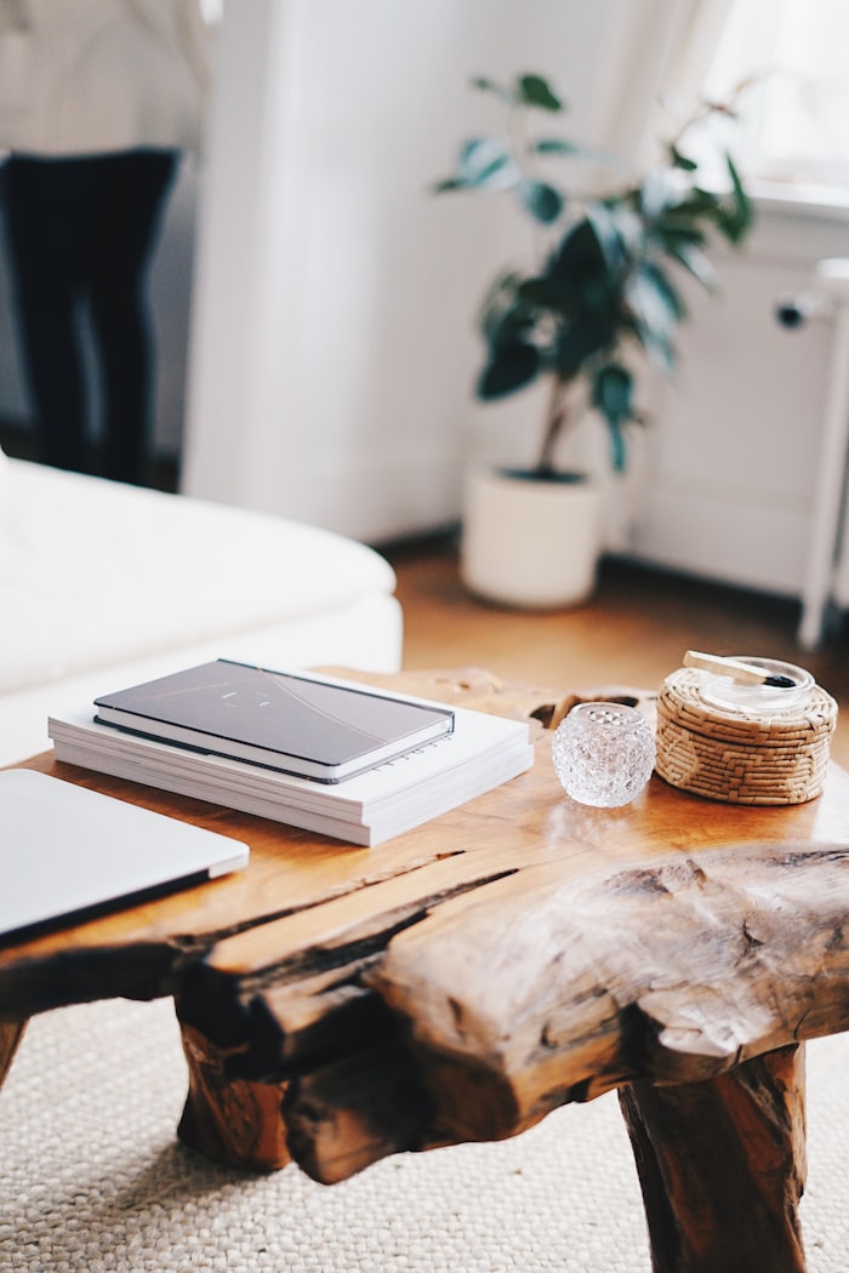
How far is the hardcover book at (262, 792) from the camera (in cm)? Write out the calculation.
Edges: (54, 756), (533, 753)
Real size ~ 31.1 cm
Apparent size = sqrt((533 - 54)**2 + (756 - 753)**2) = 479 px
Focal length ~ 1370 px
Depth = focal length * real size / apparent size = 1370 * 31.1 / 479 = 88.9 cm
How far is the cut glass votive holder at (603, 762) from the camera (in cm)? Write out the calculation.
Edges: (603, 702), (603, 809)
Real size ~ 7.2 cm
Apparent size = 809 - 702 = 107 px
Depth = focal length * real size / apparent size = 1370 * 7.2 / 107 = 92.2 cm
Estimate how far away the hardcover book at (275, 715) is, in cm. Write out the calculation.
Edges: (95, 704), (453, 726)
Real size ~ 24.3 cm
Apparent size = sqrt((453 - 95)**2 + (726 - 704)**2) = 359 px
Depth = focal length * real size / apparent size = 1370 * 24.3 / 359 = 92.7 cm
